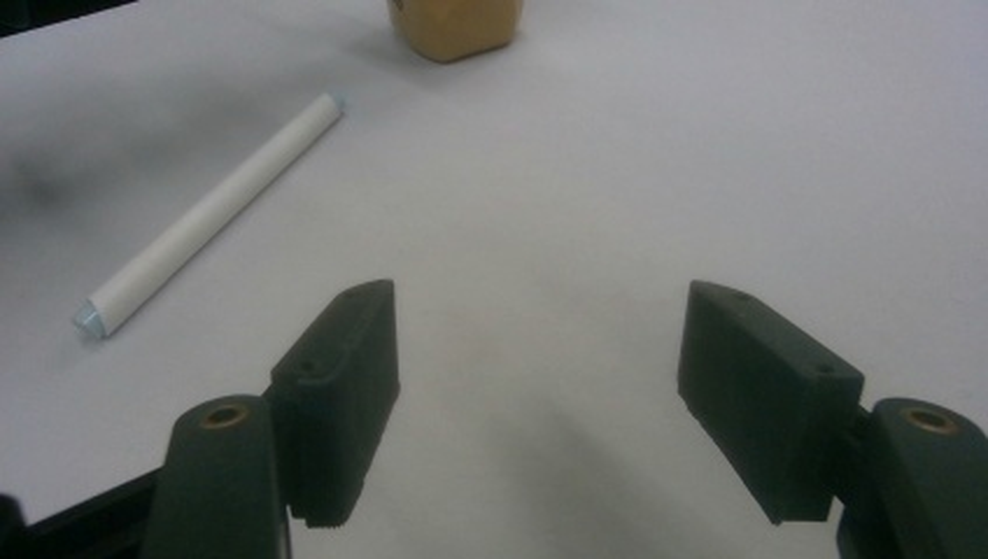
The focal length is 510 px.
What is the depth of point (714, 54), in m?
0.260
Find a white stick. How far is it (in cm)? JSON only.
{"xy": [143, 276], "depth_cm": 17.1}
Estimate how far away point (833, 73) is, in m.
0.242
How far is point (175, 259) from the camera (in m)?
0.180
